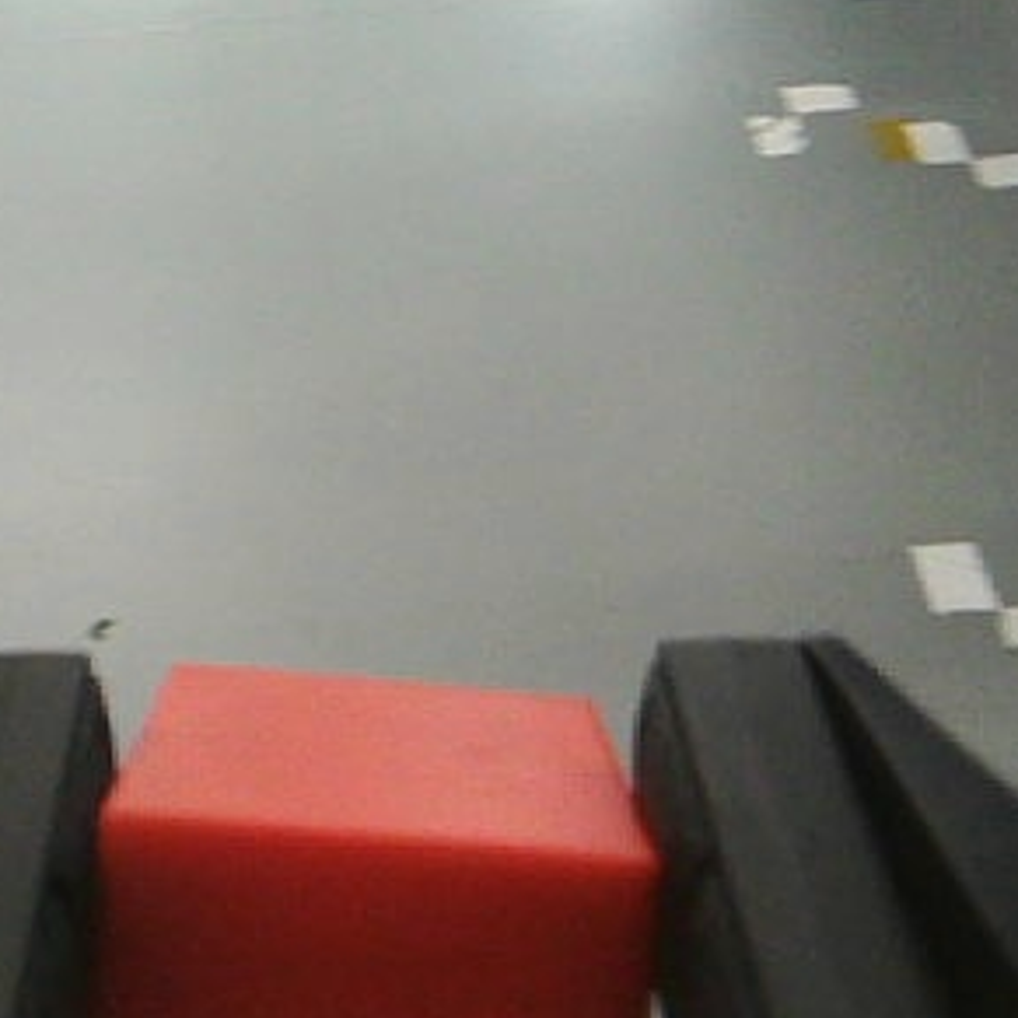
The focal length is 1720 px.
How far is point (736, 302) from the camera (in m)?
1.517
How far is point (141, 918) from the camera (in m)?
0.104
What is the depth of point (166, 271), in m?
1.647
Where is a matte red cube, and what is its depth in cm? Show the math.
Position in the image: (379, 953)
Opposite edges: (104, 925), (649, 952)
Size in the image = sqrt((649 - 104)^2 + (952 - 925)^2) = 546 px
Actual size: about 3.3 cm
Distance from the camera = focal length * actual size / size in the image = 1720 * 3.3 / 546 = 10.4 cm
